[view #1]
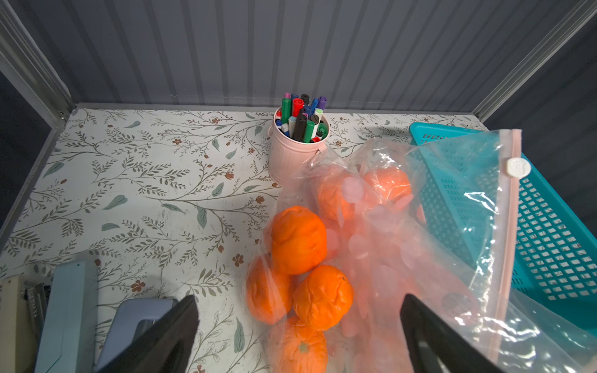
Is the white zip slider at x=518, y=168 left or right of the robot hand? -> Right
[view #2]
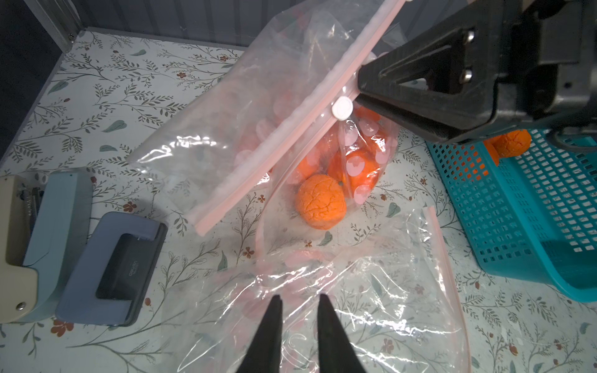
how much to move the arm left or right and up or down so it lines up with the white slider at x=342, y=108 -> Right: 30 millimetres, then up: 68 millimetres
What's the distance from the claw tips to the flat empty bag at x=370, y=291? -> 229 millimetres
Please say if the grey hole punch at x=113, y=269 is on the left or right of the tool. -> Left
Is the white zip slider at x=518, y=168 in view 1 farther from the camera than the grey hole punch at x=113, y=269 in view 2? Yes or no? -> No
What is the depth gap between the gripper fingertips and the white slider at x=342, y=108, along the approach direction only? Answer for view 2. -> 85 millimetres
